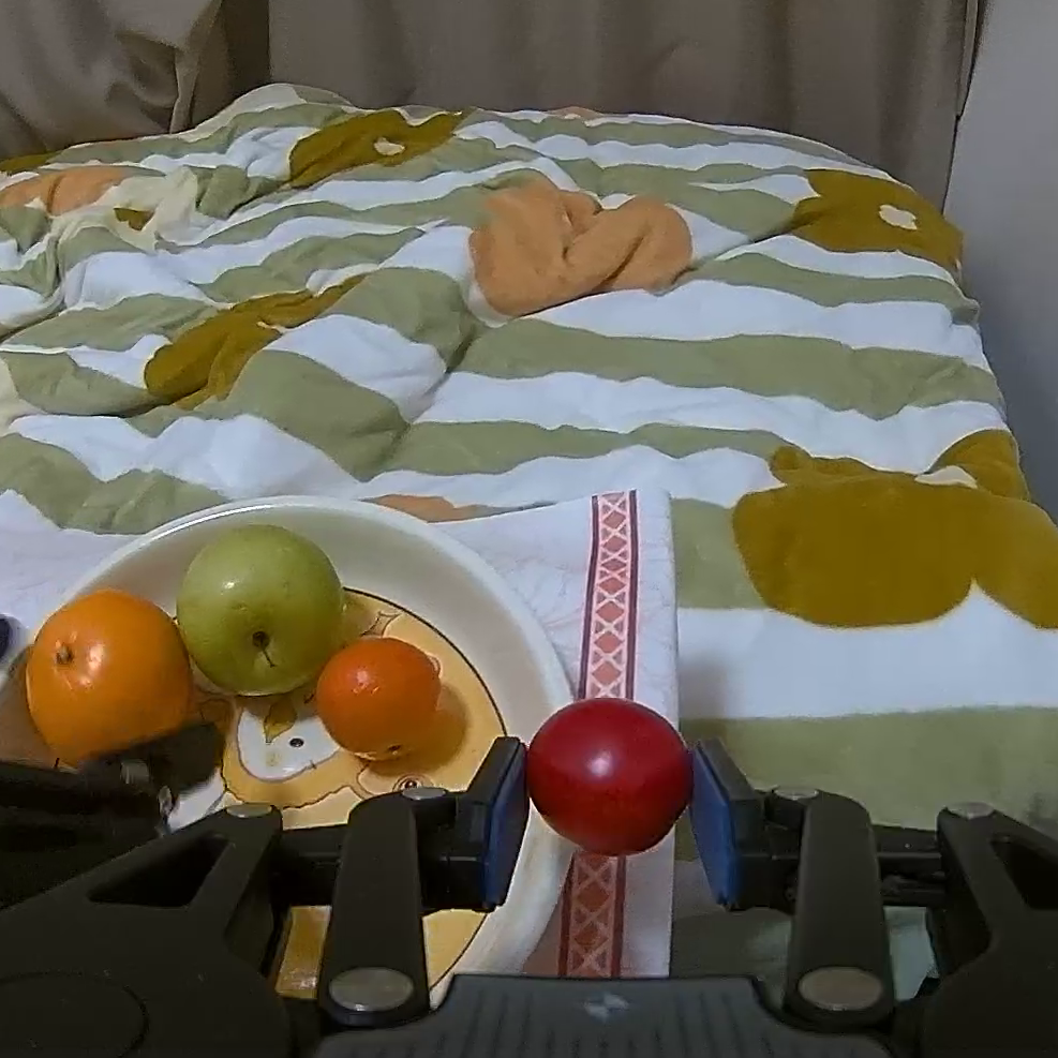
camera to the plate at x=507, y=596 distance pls 24.2 cm
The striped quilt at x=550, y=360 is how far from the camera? 67.6 cm
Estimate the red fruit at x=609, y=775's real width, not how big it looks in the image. 2.9 cm
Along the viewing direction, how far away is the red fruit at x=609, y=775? 13.1 cm
